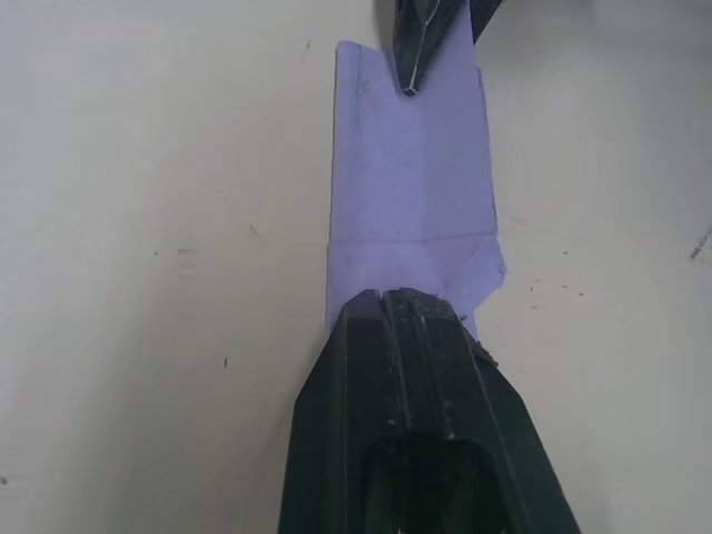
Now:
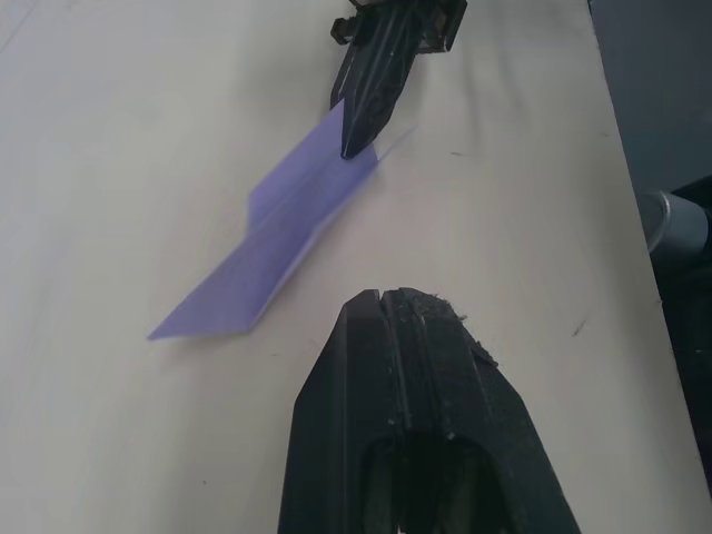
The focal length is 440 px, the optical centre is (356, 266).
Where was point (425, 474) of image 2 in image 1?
on the gripper
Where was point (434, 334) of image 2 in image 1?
on the gripper
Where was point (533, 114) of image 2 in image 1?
out of view
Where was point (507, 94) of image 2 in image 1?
out of view
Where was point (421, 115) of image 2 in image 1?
out of view
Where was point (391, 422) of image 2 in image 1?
on the gripper
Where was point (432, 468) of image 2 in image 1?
on the gripper
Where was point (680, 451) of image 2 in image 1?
out of view
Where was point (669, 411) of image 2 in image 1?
out of view
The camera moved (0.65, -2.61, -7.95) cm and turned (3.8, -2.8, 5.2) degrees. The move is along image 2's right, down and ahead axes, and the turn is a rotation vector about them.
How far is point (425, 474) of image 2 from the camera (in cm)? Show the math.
Match in image 1: it moves with the camera, so can't triangulate
Depth by eye ≈ 5.9 cm
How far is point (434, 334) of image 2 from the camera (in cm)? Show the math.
Match in image 1: it moves with the camera, so can't triangulate
Depth by eye ≈ 7.0 cm
